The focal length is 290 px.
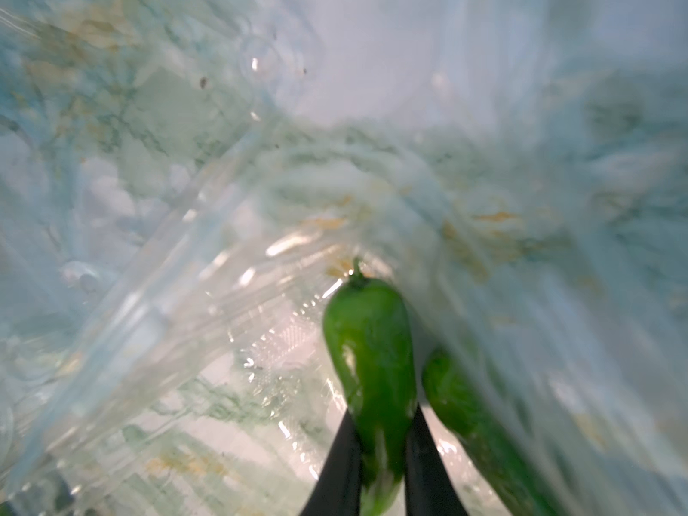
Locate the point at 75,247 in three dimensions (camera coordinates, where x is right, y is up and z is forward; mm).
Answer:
(-124, 5, 147)

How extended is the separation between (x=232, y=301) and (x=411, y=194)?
0.079m

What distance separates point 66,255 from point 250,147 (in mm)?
122

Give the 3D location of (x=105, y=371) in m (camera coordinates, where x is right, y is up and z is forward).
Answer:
(-0.127, -0.057, 0.169)

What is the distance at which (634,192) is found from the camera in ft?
0.193

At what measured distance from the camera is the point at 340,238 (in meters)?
0.091

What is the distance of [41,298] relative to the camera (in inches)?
6.80

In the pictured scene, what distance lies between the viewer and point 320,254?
96mm

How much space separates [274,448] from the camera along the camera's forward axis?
0.133m

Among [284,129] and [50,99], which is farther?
[50,99]

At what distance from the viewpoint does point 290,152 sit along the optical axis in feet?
0.296

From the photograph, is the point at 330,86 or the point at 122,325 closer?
the point at 330,86

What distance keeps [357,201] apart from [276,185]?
0.092ft

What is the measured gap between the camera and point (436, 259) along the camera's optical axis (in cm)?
8.1

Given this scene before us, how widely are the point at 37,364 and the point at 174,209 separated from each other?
0.167 metres

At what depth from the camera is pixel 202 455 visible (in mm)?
156

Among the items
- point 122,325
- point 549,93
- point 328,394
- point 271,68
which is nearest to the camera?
point 549,93

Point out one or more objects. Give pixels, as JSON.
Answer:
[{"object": "green pepper", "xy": [368, 353]}]
